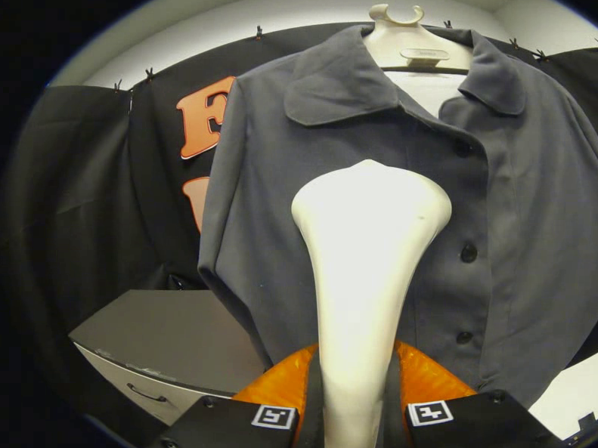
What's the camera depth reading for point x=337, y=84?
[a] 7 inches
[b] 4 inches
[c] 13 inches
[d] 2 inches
a
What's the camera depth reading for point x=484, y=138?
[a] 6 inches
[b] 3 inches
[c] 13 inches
a
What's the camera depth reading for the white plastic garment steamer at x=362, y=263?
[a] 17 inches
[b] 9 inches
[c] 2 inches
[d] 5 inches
d
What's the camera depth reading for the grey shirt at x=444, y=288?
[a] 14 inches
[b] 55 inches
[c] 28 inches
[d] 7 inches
d
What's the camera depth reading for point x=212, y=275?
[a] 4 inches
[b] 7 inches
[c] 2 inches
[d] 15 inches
b
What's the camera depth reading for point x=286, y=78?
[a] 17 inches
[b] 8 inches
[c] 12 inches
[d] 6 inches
b
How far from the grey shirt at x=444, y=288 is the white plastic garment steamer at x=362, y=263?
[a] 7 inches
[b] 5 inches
b
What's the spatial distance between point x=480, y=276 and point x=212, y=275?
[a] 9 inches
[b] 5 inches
a
